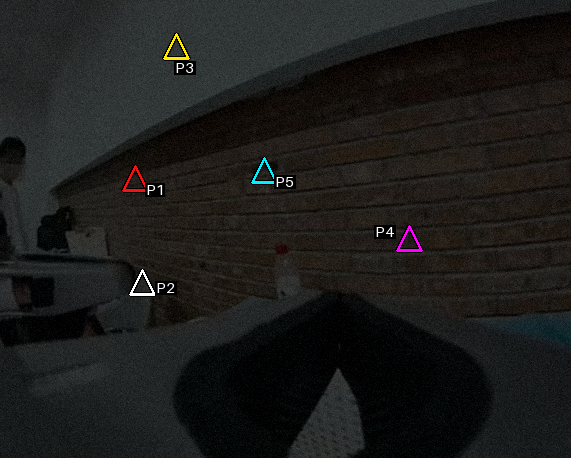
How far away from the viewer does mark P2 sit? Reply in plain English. Mark P2 sits 1158mm from the camera.
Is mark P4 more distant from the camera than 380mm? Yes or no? yes
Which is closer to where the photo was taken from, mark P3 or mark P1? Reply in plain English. Between mark P3 and mark P1, the one that comes first in depth is mark P3.
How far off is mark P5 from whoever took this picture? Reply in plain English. The range from the camera to mark P5 is 806mm.
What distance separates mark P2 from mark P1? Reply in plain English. A straight line from mark P2 to mark P1 would be 605mm long.
